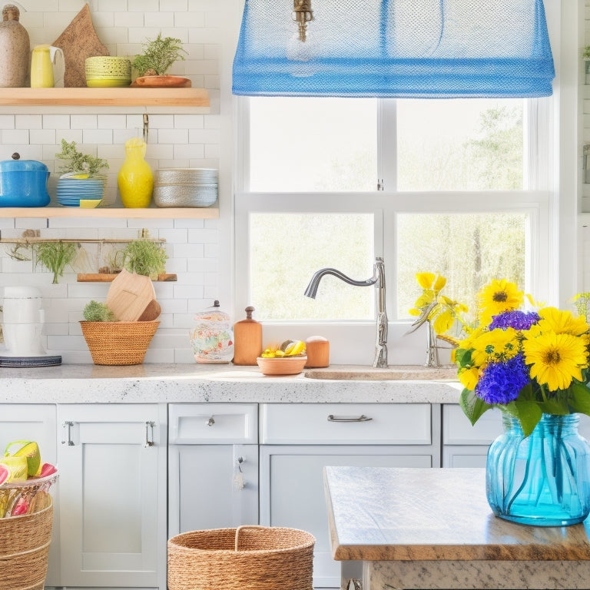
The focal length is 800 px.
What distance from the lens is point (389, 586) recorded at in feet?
4.72

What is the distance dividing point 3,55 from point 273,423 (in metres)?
2.26

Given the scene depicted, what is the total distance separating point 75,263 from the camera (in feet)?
13.4

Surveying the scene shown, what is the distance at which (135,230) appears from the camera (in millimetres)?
4066

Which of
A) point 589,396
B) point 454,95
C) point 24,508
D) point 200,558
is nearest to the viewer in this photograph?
point 589,396

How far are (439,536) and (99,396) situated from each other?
2102mm

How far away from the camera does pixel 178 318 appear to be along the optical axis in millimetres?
4066

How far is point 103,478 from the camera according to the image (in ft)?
10.8

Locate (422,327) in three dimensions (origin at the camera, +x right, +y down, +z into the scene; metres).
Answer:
(0.65, 0.16, 4.05)

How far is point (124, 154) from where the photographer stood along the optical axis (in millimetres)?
4082

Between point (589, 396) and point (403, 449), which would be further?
point (403, 449)

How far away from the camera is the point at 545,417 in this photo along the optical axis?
153 cm

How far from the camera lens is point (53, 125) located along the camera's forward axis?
407 centimetres

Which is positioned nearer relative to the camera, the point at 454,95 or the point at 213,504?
the point at 213,504

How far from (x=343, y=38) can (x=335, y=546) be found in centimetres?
300

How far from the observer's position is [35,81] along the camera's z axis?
3.92 m

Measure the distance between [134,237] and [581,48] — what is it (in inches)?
95.9

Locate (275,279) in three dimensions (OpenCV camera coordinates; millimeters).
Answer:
(-100, -81, 4113)

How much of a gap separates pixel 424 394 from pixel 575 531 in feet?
5.69

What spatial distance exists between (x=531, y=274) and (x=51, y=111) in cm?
257

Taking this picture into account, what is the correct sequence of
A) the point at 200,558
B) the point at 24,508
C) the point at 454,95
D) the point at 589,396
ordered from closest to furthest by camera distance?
the point at 589,396
the point at 200,558
the point at 24,508
the point at 454,95

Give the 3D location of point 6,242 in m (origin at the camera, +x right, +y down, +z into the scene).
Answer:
(-1.46, -0.27, 4.05)

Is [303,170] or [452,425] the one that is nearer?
[452,425]
